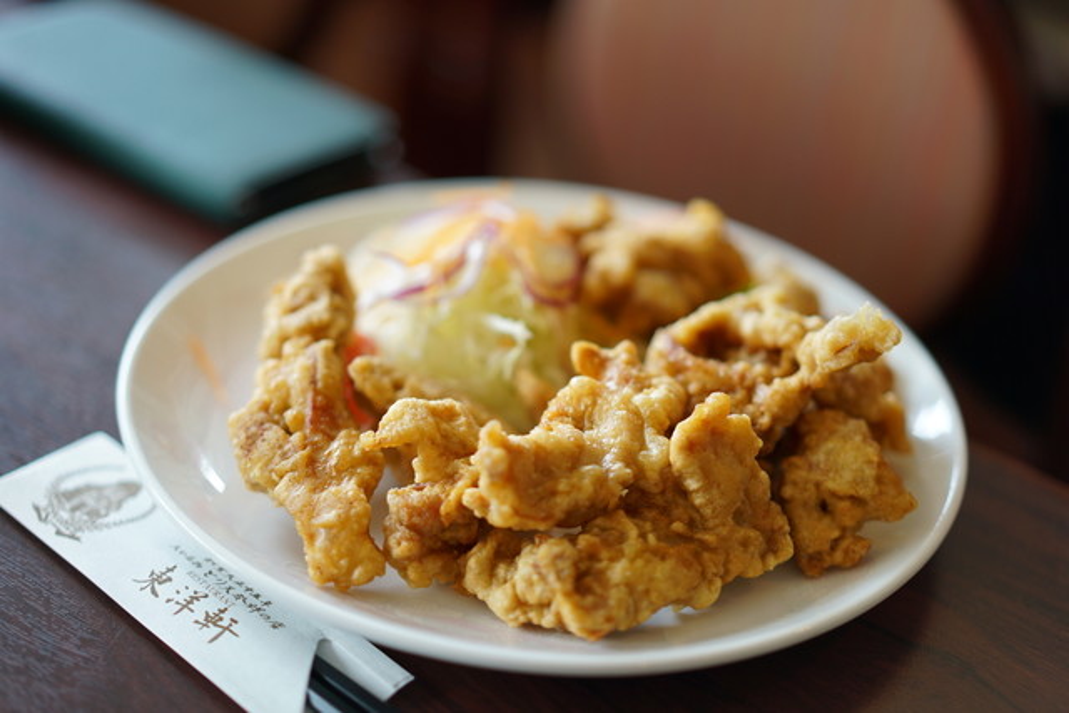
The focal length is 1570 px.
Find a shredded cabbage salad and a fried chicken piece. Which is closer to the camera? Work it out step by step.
Shredded cabbage salad: pixel (473, 303), depth ≈ 50.4 cm
Fried chicken piece: pixel (313, 424), depth ≈ 41.2 cm
Depths: 41.2 < 50.4
Closer to the camera: fried chicken piece
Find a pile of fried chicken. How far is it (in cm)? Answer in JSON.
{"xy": [605, 448], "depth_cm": 39.3}
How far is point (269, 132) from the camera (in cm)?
60.3
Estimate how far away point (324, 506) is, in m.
0.39
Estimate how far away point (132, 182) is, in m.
0.59
